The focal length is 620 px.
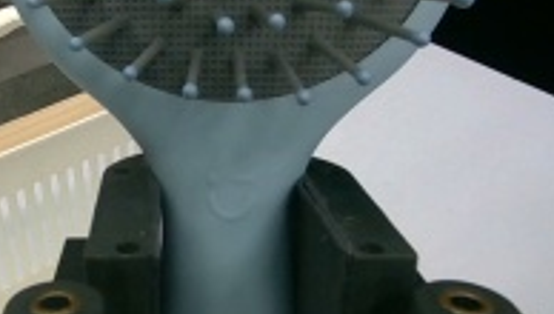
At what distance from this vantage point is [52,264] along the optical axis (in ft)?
0.929

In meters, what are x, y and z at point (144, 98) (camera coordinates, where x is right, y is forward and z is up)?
(-0.019, 0.085, 0.008)

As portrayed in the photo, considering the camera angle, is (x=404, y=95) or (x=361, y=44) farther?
(x=404, y=95)

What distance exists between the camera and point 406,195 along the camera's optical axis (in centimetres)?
41.1

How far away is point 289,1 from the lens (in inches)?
3.34

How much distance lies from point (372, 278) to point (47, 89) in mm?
1746

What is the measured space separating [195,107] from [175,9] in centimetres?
1.3

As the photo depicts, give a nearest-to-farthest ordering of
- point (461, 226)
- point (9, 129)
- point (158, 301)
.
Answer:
point (158, 301), point (461, 226), point (9, 129)

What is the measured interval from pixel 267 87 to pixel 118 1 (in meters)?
0.023

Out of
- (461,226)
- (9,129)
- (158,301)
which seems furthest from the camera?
(9,129)

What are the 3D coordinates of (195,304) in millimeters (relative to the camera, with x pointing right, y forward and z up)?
(-12, 92, -22)

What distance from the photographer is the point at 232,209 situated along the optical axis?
0.298 ft

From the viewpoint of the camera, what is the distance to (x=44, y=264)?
0.915 ft

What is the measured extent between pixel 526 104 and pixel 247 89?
1.534 feet

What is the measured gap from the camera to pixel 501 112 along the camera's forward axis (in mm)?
495

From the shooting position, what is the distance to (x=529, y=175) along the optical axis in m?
0.439

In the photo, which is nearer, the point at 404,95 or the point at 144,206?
the point at 144,206

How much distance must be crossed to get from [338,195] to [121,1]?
0.041 metres

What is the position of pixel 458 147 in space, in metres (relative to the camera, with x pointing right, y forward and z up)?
(0.122, 0.455, 0.007)

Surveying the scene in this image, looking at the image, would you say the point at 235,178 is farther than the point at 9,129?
No

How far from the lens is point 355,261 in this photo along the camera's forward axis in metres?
0.078

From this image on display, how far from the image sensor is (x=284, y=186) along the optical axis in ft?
0.305

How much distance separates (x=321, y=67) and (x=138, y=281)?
0.038 m
